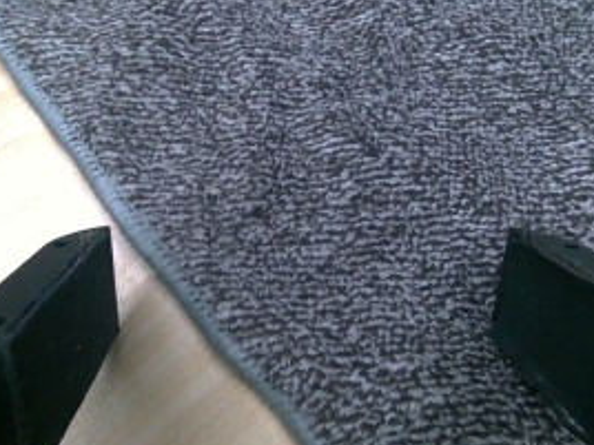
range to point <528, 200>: 0.12 meters
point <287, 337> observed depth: 0.10 meters
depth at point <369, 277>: 0.11 meters
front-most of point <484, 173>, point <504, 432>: point <504, 432>
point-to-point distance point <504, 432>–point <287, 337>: 0.05 meters
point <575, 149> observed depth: 0.12 meters
